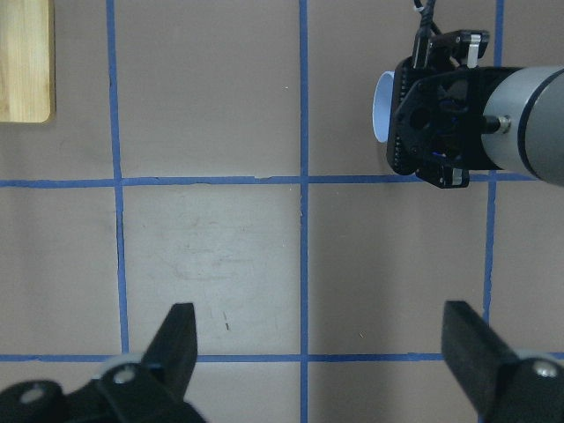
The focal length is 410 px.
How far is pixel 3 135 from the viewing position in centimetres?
52.2

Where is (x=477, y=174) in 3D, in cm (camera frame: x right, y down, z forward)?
(23.7, -4.5, 52.1)

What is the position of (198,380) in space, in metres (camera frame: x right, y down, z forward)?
(-0.121, 0.228, 0.551)

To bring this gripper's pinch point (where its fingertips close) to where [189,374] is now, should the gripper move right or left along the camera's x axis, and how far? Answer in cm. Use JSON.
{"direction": "left", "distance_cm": 4.5}

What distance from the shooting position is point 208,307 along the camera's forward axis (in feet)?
1.776

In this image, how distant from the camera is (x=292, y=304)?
54.0 cm

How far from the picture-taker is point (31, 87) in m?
0.512

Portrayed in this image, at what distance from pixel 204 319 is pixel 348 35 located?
0.405 metres

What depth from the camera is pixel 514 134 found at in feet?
0.811

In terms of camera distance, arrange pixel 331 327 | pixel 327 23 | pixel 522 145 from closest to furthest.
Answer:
pixel 522 145 → pixel 327 23 → pixel 331 327

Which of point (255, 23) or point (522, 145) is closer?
point (522, 145)

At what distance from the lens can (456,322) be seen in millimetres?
131

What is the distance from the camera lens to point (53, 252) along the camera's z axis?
53.6 cm

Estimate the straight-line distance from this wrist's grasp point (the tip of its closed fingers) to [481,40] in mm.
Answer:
293

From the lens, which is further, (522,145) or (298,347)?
(298,347)

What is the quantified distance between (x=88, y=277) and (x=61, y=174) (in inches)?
5.41

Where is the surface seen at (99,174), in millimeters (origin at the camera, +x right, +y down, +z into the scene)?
(-242, -45, 525)

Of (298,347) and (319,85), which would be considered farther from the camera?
(298,347)

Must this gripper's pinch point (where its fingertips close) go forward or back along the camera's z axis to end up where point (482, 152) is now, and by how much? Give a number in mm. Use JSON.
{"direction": "forward", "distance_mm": 121}

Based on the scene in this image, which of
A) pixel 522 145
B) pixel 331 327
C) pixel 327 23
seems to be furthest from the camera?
pixel 331 327

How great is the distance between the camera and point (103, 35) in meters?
0.509

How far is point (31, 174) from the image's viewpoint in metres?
0.526

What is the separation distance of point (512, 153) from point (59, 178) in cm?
51.1

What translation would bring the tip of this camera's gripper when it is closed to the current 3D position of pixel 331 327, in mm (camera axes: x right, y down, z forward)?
(44, 116, 383)

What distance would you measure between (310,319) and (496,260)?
0.252 meters

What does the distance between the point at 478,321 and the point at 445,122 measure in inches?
7.62

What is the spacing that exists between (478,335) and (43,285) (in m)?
0.571
